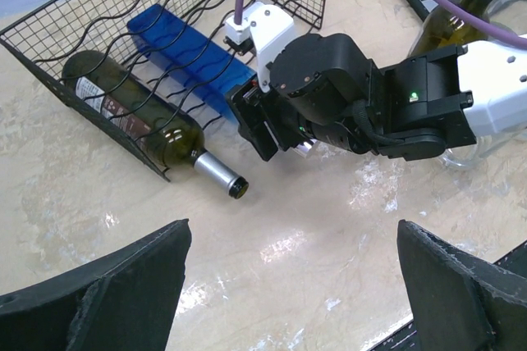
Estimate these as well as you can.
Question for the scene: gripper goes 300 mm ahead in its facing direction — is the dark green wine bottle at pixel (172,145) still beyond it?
No.

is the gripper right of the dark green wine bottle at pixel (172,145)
Yes.

